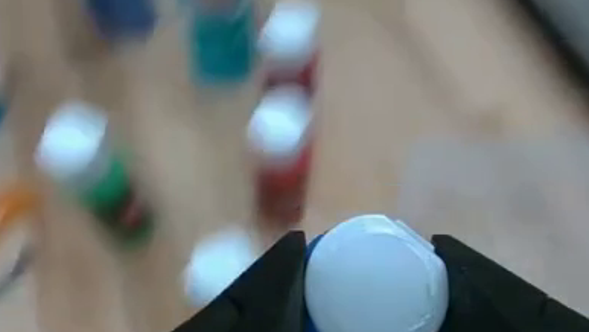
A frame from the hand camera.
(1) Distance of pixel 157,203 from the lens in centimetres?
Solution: 32.6 cm
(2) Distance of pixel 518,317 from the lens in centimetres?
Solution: 6.6 cm
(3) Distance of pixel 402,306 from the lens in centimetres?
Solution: 8.6 cm
